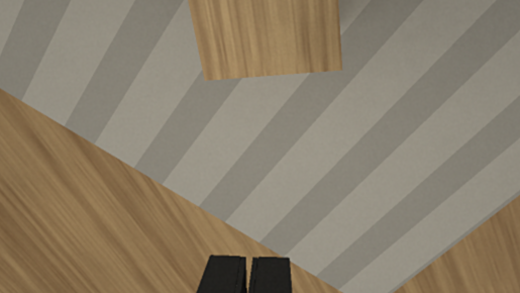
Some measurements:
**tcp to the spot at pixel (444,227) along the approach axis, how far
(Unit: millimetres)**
135 millimeters.

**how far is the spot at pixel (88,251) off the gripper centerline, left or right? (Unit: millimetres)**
Left 130 millimeters.

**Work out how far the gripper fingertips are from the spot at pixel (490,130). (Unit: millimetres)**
176 millimeters.

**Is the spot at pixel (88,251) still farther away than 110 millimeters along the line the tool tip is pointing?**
Yes.

